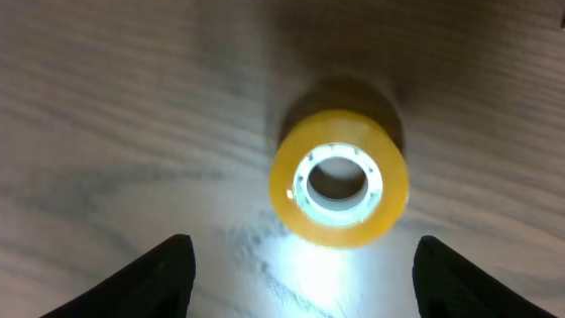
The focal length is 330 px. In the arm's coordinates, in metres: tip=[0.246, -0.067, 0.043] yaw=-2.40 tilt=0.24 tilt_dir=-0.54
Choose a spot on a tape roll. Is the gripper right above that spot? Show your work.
Tape roll: at (337, 222)
Where the gripper would land: (306, 197)
Gap right in the picture ≈ 0.013 m
Gap up in the picture ≈ -0.011 m
Picture right, in the arm's axes = (cos(yaw), sin(yaw)) = (cos(-2.40), sin(-2.40)) = (-0.737, -0.675)
Picture up, in the arm's axes = (-sin(yaw), cos(yaw)) = (0.675, -0.737)
Move = gap right × picture right + gap up × picture up = 0.013 × (-0.737, -0.675) + (-0.011) × (0.675, -0.737) = (-0.017, -0.001) m
Goal = tip + move = (0.246, -0.067) + (-0.017, -0.001) = (0.229, -0.068) m
Distance to move = √((-0.017)² + (-0.001)²) = 0.017 m
Lined up (within 0.02 m)? 0.017 < 0.02, so yes
